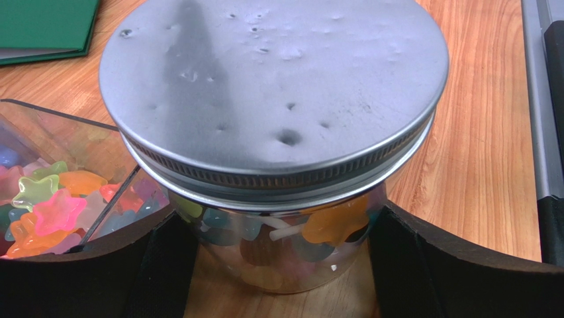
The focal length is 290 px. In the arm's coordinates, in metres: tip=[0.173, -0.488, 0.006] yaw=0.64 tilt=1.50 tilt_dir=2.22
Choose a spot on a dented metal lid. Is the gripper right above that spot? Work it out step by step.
Dented metal lid: at (271, 87)
Spot straight below the gripper: (284, 196)
Error right in the image ~ 0.003 m
Error up in the image ~ -0.025 m (measured parallel to the ground, though from here the point appears above the landing spot)
Image right, in the arm's axes = (cos(yaw), sin(yaw)) = (cos(0.64), sin(0.64)) = (0.802, 0.597)
Image up, in the arm's axes = (-sin(yaw), cos(yaw)) = (-0.597, 0.802)
Move = error right * image right + error up * image up = 0.003 * (0.802, 0.597) + (-0.025) * (-0.597, 0.802) = (0.017, -0.018) m
Target = tip + move = (0.173, -0.488) + (0.017, -0.018) = (0.190, -0.506) m
Length of the move = sqrt(0.017**2 + (-0.018)**2) = 0.025 m
Lined up (within 0.02 m)? 0.025 >= 0.02, so no
